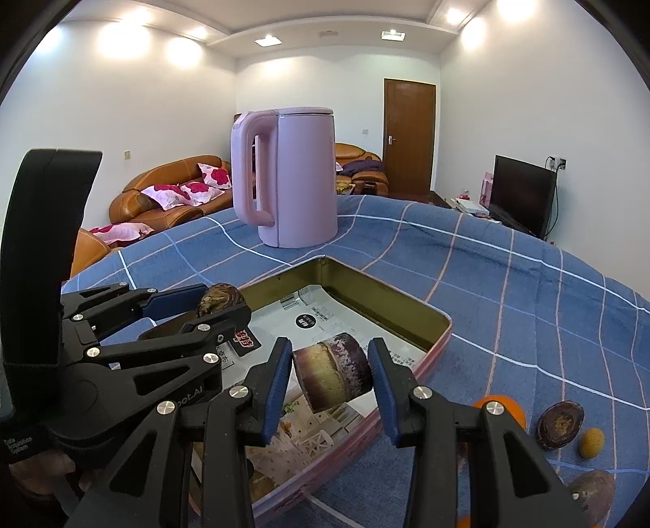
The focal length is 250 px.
How far from the camera would you say point (179, 326) is in centimetres? Leave out the unit. Answer: 16.9
Looking from the camera, how much further away is point (246, 177) than point (113, 301) in centimetres? Leave out the unit. Answer: 17.6
Which object has the greater depth, point (373, 103) or point (276, 305)? Answer: point (373, 103)
Point (475, 126) and point (216, 117): which one is nearer to the camera? Answer: point (475, 126)
